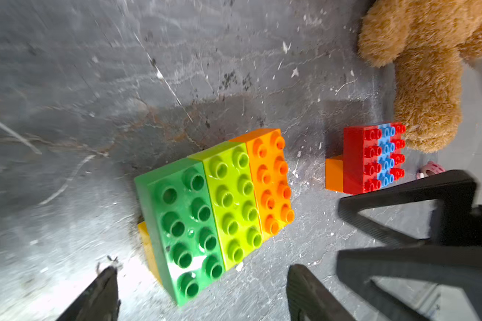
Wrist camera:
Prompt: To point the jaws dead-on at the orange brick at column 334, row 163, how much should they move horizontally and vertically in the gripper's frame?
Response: Go 13.6 centimetres right and 4.5 centimetres down.

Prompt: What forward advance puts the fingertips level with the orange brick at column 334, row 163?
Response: Something like 16.1 centimetres.

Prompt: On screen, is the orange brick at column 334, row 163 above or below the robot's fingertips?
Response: The orange brick at column 334, row 163 appears above the robot's fingertips in the shot.

